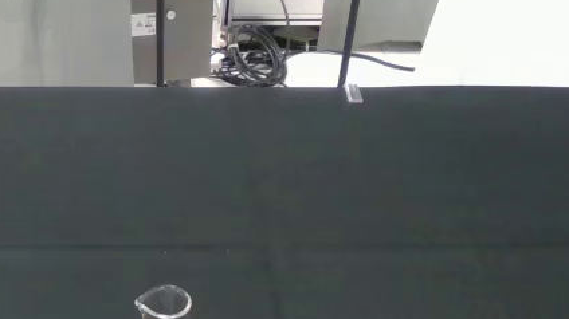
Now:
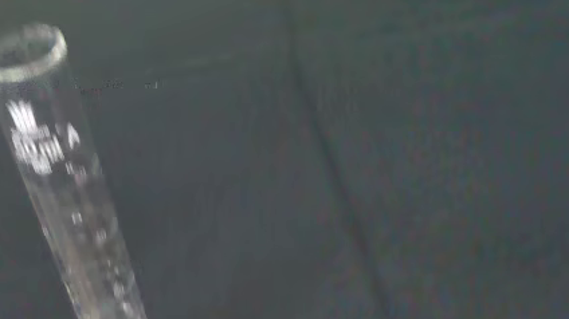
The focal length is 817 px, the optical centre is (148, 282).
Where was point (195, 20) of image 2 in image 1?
[198, 205]
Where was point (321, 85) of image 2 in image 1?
[285, 280]
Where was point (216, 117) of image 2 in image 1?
[210, 289]
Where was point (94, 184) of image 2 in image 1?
out of view
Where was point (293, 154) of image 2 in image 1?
out of view
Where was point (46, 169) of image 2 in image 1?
out of view
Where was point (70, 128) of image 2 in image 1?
out of view
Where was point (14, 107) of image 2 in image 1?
out of view
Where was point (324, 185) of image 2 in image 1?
out of view
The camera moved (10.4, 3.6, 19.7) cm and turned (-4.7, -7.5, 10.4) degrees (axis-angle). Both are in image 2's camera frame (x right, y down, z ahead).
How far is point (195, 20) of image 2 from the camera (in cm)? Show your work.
In image 1: (198, 205)
Lens distortion: small
Corrected for the turn = (198, 205) rotated by (4.7, 7.5, -10.4) degrees = (286, 117)
Parallax in y = 117 - 20 = 97 px
Pixels from centre = 117 - 282 = -165 px
Depth = (focal length * move down - pixels from centre * move ahead) / parallax = (817 * 3.6 - (-165) * 19.7) / 97 = (2941.2 - (-3250.5)) / 97 = 6191.7 / 97 = 63.8 cm
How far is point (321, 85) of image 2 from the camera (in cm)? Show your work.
In image 1: (285, 280)
Lens distortion: small
Corrected for the turn = (285, 280) rotated by (4.7, 7.5, -10.4) degrees = (390, 176)
Parallax in y = 176 - 85 = 91 px
Pixels from centre = 176 - 282 = -106 px
Depth = (focal length * move down - pixels from centre * move ahead) / parallax = (817 * 3.6 - (-106) * 19.7) / 91 = (2941.2 - (-2088.2)) / 91 = 5029.4 / 91 = 55.3 cm
